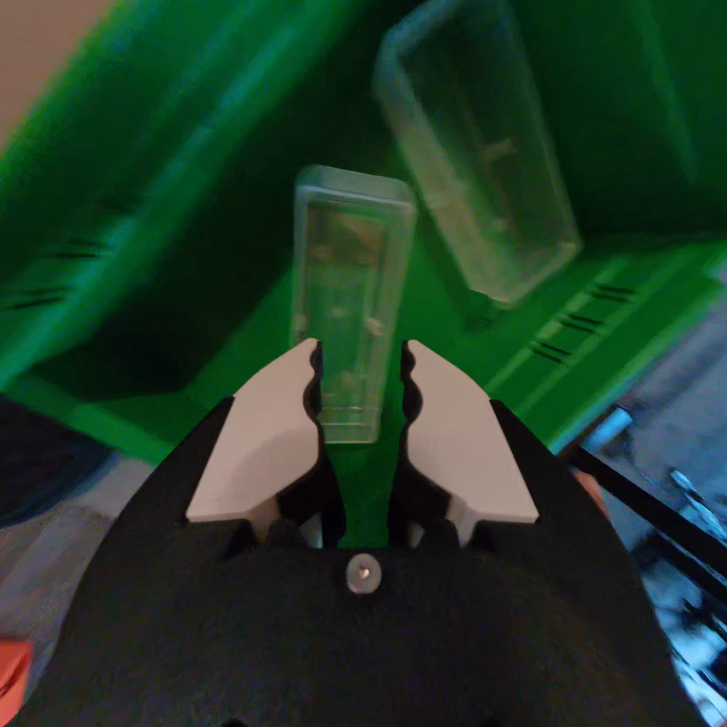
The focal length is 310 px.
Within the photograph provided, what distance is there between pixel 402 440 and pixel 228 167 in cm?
16.4

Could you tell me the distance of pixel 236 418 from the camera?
85 millimetres

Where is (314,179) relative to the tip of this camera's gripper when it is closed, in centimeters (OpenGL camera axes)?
(-2.4, 8.2, -0.5)

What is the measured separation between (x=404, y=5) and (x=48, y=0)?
6.39 inches

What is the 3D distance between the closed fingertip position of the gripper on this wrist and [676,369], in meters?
1.912

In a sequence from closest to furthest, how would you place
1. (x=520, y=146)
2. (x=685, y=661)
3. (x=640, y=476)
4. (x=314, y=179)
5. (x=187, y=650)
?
(x=187, y=650) → (x=314, y=179) → (x=520, y=146) → (x=640, y=476) → (x=685, y=661)

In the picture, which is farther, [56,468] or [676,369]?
[676,369]

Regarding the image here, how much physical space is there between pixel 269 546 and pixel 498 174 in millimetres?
232

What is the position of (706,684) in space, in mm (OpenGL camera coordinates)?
(1993, -1867, -1773)

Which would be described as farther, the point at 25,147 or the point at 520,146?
the point at 520,146

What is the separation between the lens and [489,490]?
6.7cm

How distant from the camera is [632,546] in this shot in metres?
1.846

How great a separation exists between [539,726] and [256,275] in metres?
0.199

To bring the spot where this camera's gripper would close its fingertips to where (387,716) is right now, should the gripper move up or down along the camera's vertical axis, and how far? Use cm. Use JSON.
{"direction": "down", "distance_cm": 5.1}

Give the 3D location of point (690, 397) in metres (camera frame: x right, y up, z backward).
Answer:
(1.590, -0.165, -1.485)

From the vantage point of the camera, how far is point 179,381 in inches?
7.77

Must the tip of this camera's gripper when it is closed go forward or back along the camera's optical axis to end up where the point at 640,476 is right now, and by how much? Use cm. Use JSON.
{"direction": "forward", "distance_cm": 145.6}

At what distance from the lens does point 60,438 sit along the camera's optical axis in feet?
0.580

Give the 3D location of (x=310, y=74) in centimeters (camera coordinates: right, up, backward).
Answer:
(-2.7, 14.8, -15.6)

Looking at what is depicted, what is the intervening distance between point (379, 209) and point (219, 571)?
0.169 meters

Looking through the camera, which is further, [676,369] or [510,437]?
[676,369]

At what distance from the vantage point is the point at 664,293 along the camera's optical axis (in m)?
0.155

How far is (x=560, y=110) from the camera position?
0.163 meters

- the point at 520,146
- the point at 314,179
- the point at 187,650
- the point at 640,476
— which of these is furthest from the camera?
the point at 640,476

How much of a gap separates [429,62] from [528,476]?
21.5 centimetres

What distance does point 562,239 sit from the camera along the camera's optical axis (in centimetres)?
19.1

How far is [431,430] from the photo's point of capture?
8.2 centimetres
